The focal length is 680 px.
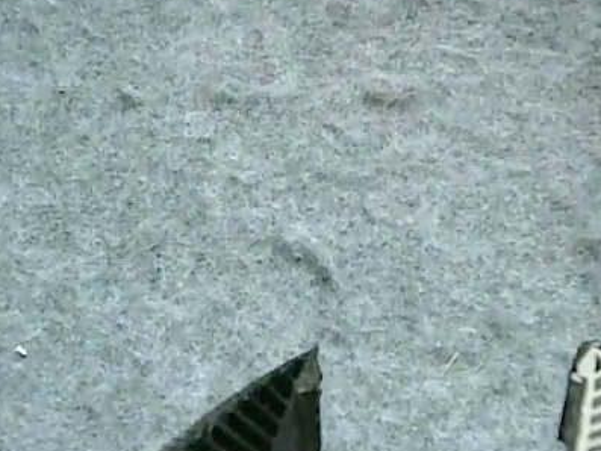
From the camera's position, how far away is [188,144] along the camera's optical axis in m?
0.190

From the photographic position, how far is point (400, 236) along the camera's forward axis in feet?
0.564

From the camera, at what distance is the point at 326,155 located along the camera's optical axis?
183 mm

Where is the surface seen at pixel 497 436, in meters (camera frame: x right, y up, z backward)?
(0.045, -0.049, -0.152)

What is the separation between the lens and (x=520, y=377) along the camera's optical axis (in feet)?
0.511

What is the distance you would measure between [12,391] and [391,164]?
0.111 m

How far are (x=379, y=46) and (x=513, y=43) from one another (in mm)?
37

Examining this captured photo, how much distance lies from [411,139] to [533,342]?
0.061 meters

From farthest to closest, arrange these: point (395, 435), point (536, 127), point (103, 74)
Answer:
point (103, 74)
point (536, 127)
point (395, 435)

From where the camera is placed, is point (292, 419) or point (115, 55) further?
point (115, 55)

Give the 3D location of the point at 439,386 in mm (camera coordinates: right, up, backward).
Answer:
(33, -38, -158)

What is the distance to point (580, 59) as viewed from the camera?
18.1 cm

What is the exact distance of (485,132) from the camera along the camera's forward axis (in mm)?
178

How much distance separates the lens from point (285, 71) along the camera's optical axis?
0.193 meters

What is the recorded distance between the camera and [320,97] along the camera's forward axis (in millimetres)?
189

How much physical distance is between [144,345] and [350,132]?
0.251 ft

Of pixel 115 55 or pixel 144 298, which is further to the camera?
pixel 115 55

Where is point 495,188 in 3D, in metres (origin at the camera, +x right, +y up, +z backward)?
(0.050, 0.010, -0.172)

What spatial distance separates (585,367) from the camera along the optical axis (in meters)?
0.113

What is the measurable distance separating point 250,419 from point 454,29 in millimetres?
127

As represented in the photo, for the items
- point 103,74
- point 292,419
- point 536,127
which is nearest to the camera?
point 292,419
